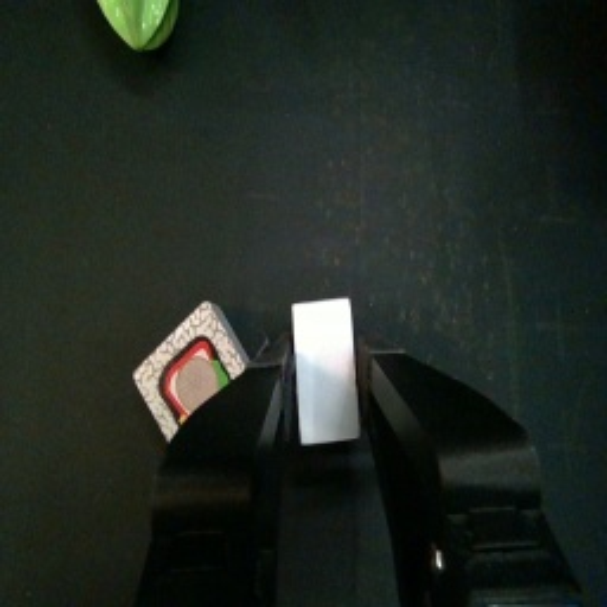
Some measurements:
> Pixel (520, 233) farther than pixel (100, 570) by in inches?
1.1 inches
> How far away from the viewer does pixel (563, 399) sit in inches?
6.8 inches
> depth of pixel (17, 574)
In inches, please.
6.0 inches
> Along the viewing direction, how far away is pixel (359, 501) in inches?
6.4 inches
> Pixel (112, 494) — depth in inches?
6.3 inches
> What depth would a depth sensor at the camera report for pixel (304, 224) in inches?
7.0 inches
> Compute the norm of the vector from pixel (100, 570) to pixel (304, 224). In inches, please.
5.7 inches
